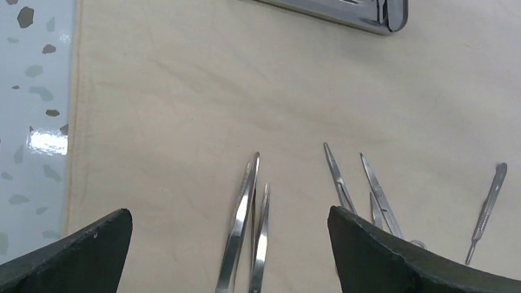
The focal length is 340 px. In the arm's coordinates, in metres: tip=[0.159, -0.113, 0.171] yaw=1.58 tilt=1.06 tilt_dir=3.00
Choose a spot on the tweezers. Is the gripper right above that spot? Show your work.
Tweezers: at (344, 196)
Where the gripper would land: (190, 223)
Error right in the picture ≈ 0.155 m
Error up in the picture ≈ 0.028 m
Picture right, in the arm's axes = (cos(yaw), sin(yaw)) = (cos(1.58), sin(1.58)) = (-0.009, 1.000)
Picture up, in the arm's axes = (-sin(yaw), cos(yaw)) = (-1.000, -0.009)
Move = error right * picture right + error up * picture up = 0.155 * (-0.009, 1.000) + 0.028 * (-1.000, -0.009) = (-0.029, 0.155) m
Goal = tip + move = (0.159, -0.113) + (-0.029, 0.155) = (0.130, 0.042) m
Length of the move = sqrt((-0.029)^2 + 0.155^2) = 0.158 m
Lined up (within 0.02 m)? 0.158 >= 0.02, so no
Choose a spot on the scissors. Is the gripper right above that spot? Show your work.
Scissors: at (379, 196)
Where the gripper would land: (190, 223)
Error right in the picture ≈ 0.197 m
Error up in the picture ≈ 0.028 m
Picture right, in the arm's axes = (cos(yaw), sin(yaw)) = (cos(1.58), sin(1.58)) = (-0.009, 1.000)
Picture up, in the arm's axes = (-sin(yaw), cos(yaw)) = (-1.000, -0.009)
Move = error right * picture right + error up * picture up = 0.197 * (-0.009, 1.000) + 0.028 * (-1.000, -0.009) = (-0.030, 0.197) m
Goal = tip + move = (0.159, -0.113) + (-0.030, 0.197) = (0.129, 0.084) m
Length of the move = sqrt((-0.030)^2 + 0.197^2) = 0.199 m
Lined up (within 0.02 m)? 0.199 >= 0.02, so no
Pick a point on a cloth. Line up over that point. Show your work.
Cloth: at (197, 77)
Where the gripper would land: (190, 223)
Error right in the picture ≈ 0.002 m
Error up in the picture ≈ 0.136 m
Picture right, in the arm's axes = (cos(yaw), sin(yaw)) = (cos(1.58), sin(1.58)) = (-0.009, 1.000)
Picture up, in the arm's axes = (-sin(yaw), cos(yaw)) = (-1.000, -0.009)
Move = error right * picture right + error up * picture up = 0.002 * (-0.009, 1.000) + 0.136 * (-1.000, -0.009) = (-0.136, 0.001) m
Goal = tip + move = (0.159, -0.113) + (-0.136, 0.001) = (0.023, -0.112) m
Length of the move = sqrt((-0.136)^2 + 0.001^2) = 0.136 m
Lined up before moving (within 0.02 m)? 0.136 >= 0.02, so no
